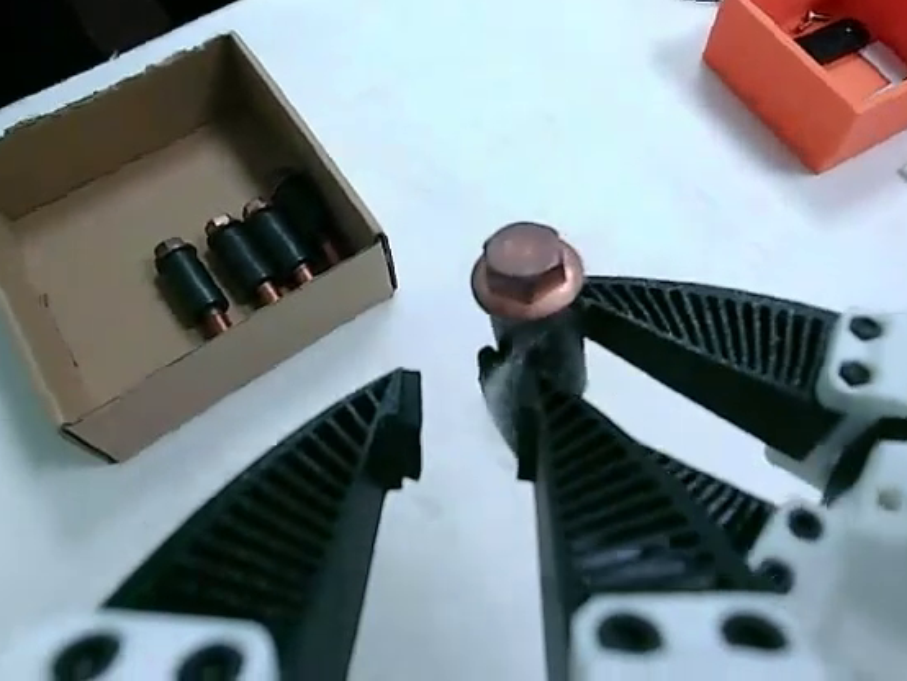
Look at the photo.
Grasp planning: width of the box in cm?
15.5
What's the camera depth reading for the box in cm?
40.1
I want to know how far the tray is from the camera. Report lengths in cm.
39.0
